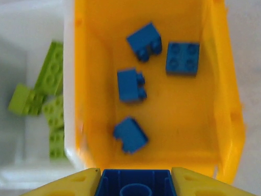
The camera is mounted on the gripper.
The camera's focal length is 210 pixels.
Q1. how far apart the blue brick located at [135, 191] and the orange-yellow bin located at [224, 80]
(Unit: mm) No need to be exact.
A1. 102 millimeters

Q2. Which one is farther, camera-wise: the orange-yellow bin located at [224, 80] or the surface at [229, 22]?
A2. the surface at [229, 22]

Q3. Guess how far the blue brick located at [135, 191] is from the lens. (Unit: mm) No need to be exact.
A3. 82 millimeters

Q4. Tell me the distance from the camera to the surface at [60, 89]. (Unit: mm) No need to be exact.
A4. 248 millimeters

